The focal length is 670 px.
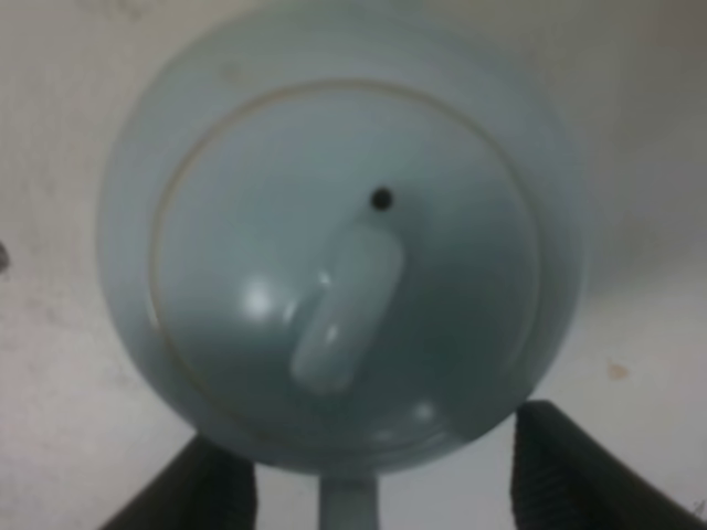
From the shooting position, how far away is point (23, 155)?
0.156m

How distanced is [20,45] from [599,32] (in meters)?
0.130

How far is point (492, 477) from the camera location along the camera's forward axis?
18.6 centimetres

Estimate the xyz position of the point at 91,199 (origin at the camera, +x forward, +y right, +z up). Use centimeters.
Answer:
(15.9, -6.2, 1.6)

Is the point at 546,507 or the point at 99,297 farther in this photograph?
the point at 99,297

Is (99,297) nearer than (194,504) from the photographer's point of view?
No

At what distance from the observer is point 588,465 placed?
0.092m

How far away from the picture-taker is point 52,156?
156 mm

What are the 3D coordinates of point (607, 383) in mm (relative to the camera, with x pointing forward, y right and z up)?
(180, 66, -31)

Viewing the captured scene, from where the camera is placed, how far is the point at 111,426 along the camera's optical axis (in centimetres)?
17.6

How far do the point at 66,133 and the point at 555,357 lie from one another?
130 mm

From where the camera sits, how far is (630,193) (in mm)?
166

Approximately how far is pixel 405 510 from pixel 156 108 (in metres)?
0.124

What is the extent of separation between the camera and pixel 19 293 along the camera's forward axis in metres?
0.165

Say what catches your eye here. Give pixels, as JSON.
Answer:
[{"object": "blue porcelain teapot", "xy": [344, 244]}, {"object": "oblong knob", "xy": [345, 315]}]

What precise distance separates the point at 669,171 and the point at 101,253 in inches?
5.44

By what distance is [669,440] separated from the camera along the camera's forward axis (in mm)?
185
